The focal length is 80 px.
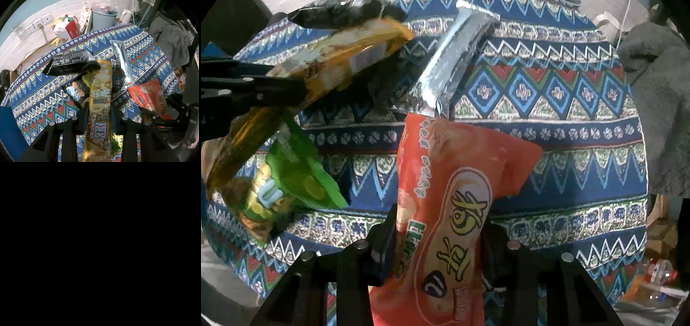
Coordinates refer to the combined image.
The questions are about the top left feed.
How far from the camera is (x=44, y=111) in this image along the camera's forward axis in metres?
0.151

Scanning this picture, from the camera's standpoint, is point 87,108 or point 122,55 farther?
point 122,55

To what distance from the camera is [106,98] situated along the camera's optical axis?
115mm

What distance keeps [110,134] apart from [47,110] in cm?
16.2

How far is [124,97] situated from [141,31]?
280mm

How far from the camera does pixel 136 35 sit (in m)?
0.231

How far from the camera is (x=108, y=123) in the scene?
9.5cm

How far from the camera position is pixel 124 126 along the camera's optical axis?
68mm

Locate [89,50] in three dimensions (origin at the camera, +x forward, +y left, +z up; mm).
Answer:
(198, 27, 94)

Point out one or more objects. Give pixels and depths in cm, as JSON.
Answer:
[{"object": "yellow packet", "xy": [100, 112], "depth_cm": 10.5}]

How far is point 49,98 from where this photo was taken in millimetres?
162

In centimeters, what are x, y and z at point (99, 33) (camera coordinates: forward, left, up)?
(20.4, -0.3, 15.7)

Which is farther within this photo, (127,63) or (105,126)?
(127,63)

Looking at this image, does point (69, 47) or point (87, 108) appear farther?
point (69, 47)

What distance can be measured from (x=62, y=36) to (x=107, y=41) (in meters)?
0.443

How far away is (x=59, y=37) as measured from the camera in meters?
0.469

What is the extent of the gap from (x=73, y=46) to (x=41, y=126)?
0.784 feet

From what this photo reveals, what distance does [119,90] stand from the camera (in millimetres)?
196
